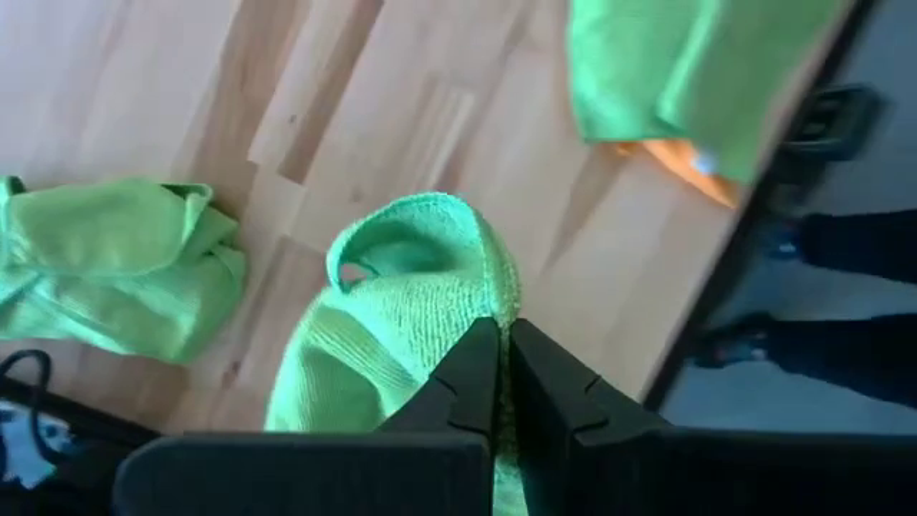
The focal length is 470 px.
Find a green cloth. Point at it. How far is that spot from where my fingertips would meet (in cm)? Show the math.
Where the fingertips would meet: at (504, 343), depth ~ 11.0 cm
Green cloth: at (122, 267), depth ~ 29.6 cm
Forward = object depth - fingertip depth = 29.6 - 11.0 = 18.6 cm
Right of the fingertips ~ -22.9 cm
Down from the fingertips ~ -1.6 cm
Total distance = sqrt(forward**2 + right**2 + down**2) = sqrt(18.6**2 + (-22.9)**2 + (-1.6)**2) = 29.5 cm
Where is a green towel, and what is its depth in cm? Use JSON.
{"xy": [383, 323], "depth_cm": 12.8}
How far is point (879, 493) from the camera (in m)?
0.037
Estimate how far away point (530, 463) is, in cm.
7.9
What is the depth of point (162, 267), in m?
0.299
